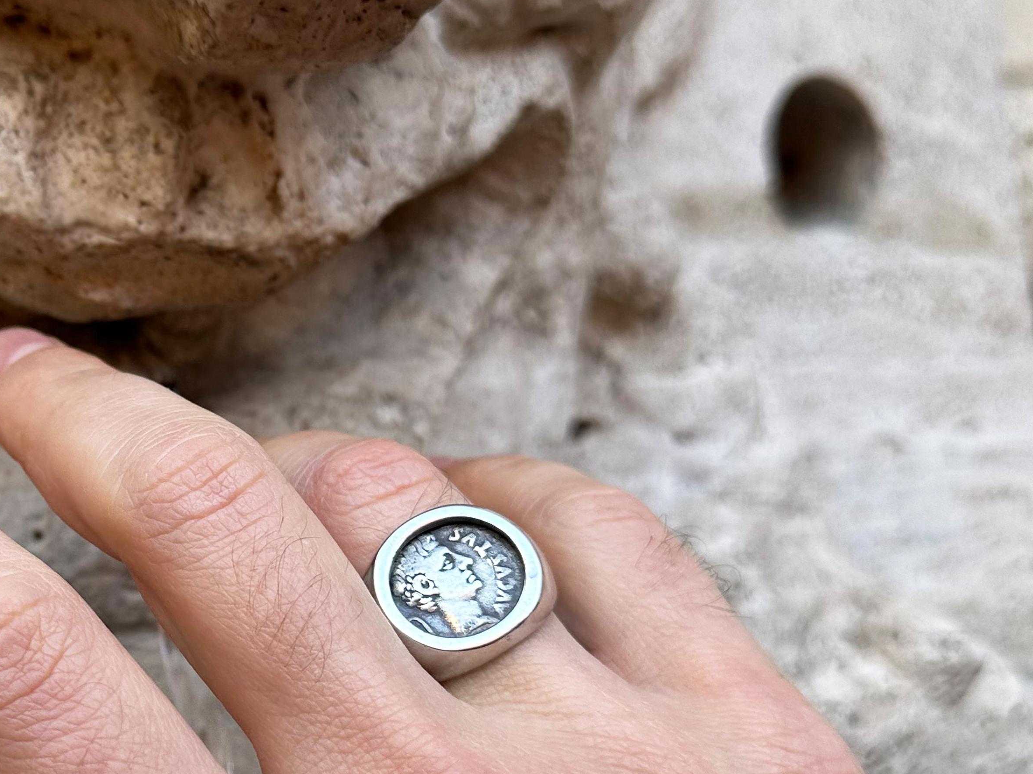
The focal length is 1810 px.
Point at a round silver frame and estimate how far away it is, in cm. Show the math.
Position in the image: (477, 644)
Edge pixels: (366, 581), (553, 607)
Apparent size = sqrt((553 - 366)**2 + (607 - 581)**2) = 189 px
True size ~ 2.4 cm
Distance from the camera = focal length * true size / apparent size = 1810 * 2.4 / 189 = 23.0 cm
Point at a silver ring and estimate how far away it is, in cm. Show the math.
Position in the image: (462, 587)
Edge pixels: (367, 577), (553, 598)
Apparent size = sqrt((553 - 367)**2 + (598 - 577)**2) = 187 px
True size ~ 2.4 cm
Distance from the camera = focal length * true size / apparent size = 1810 * 2.4 / 187 = 23.2 cm
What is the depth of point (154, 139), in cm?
22.7
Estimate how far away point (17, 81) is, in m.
0.223
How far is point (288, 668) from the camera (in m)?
0.210
